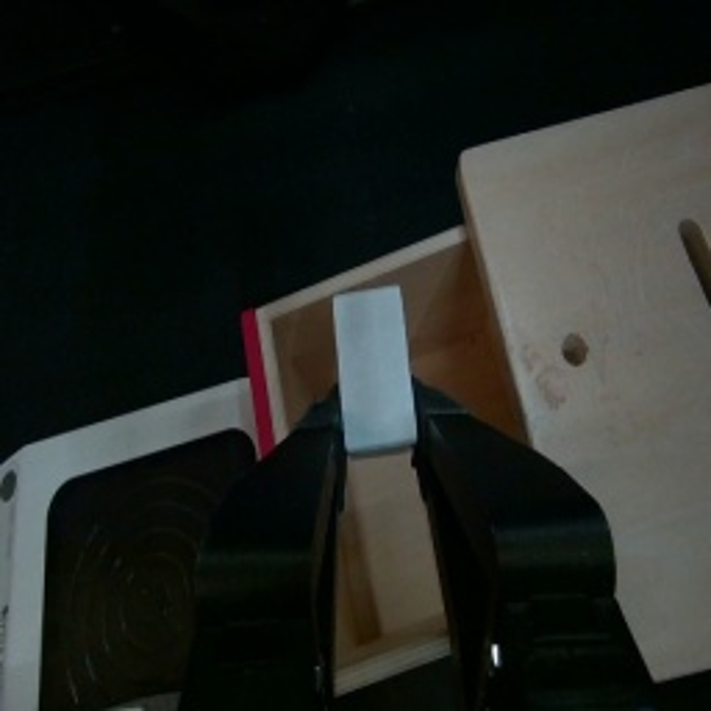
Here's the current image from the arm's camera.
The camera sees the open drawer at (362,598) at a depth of 22.2 centimeters.
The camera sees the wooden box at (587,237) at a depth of 17.4 centimeters.
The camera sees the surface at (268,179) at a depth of 31.0 centimeters.
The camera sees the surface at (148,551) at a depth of 22.7 centimeters.
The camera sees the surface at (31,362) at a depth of 28.5 centimeters.
